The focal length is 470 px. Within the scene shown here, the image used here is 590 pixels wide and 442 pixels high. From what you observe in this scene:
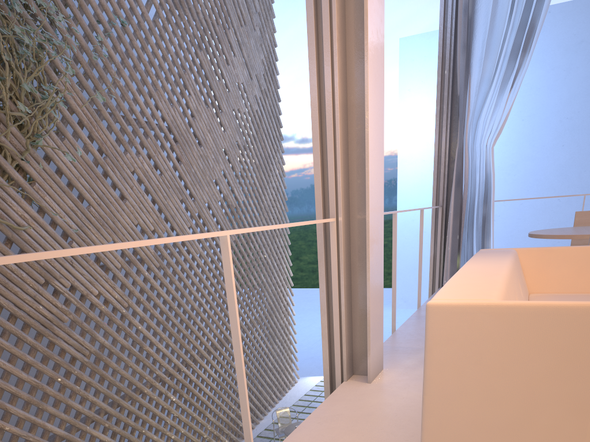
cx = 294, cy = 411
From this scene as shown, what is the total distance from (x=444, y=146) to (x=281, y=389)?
2992mm

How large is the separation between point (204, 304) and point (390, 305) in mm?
6915

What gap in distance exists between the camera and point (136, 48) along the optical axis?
2.68 metres

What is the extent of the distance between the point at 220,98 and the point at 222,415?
2.44 metres

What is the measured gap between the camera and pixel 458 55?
242cm

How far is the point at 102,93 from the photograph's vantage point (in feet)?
8.05

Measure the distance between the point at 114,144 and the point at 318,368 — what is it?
158 inches

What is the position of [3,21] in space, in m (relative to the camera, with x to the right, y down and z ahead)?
(-1.15, -1.55, 1.88)

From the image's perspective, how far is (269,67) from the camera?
14.5ft

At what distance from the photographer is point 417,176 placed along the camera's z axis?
8.43m

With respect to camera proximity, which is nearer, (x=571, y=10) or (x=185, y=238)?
(x=185, y=238)

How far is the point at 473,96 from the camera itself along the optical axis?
2.63 metres

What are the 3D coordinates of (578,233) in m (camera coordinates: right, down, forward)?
(1.23, -0.78, 2.07)

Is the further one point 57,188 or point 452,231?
point 452,231

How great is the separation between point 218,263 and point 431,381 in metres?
3.16

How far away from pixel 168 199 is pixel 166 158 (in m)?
0.24

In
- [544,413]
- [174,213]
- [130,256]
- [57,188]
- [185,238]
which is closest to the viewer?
[185,238]

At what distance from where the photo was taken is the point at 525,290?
148 cm

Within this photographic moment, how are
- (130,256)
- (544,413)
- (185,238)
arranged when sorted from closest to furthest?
(185,238) → (544,413) → (130,256)

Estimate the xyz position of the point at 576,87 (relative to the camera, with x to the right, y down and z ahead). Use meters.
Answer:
(4.21, -4.85, 7.09)

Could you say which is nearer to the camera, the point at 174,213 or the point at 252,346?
the point at 174,213

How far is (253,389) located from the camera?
452 centimetres

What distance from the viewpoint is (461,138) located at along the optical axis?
2643 mm
